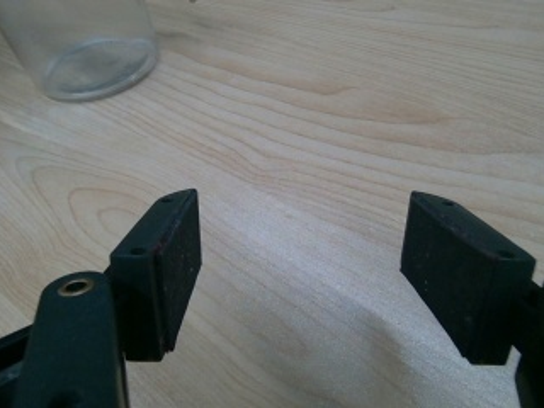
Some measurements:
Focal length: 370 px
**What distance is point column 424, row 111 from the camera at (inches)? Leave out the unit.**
7.0

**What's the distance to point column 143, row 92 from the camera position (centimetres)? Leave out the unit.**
21.2

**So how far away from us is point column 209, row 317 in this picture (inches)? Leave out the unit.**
4.9

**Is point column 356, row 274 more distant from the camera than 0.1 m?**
yes

